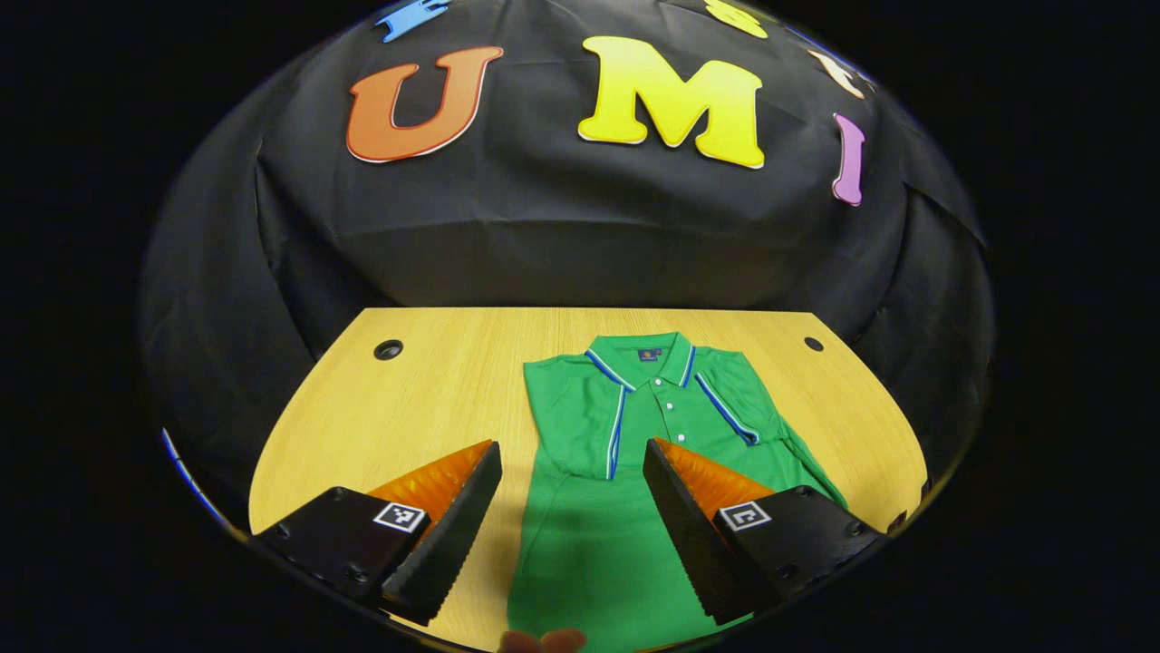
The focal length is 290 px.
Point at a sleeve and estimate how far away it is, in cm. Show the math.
Position in the image: (577, 402)
Edges: (532, 413), (619, 424)
Apparent size = √((619 − 532)² + (424 − 413)²) = 88 px
Real size ≈ 10.0 cm
Distance = focal length × real size ÷ apparent size = 290 × 10.0 ÷ 88 = 33.0 cm
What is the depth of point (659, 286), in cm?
53.5
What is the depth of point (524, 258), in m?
0.485
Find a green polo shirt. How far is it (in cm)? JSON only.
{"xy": [650, 386], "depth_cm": 36.8}
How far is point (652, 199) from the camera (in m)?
0.424
